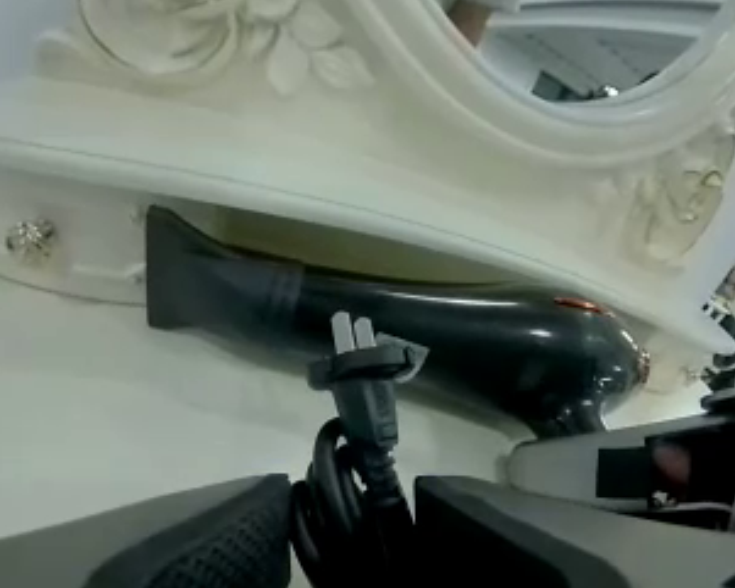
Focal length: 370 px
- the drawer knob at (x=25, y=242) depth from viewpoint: 14.1cm.
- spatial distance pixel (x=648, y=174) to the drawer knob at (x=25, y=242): 50.5cm.
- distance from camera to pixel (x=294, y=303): 16.2cm.
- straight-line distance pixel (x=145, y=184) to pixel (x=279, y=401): 12.6cm.
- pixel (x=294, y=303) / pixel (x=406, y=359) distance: 7.2cm.
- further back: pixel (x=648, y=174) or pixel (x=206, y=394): Pixel (x=648, y=174).
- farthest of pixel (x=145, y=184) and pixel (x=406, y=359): Pixel (x=145, y=184).
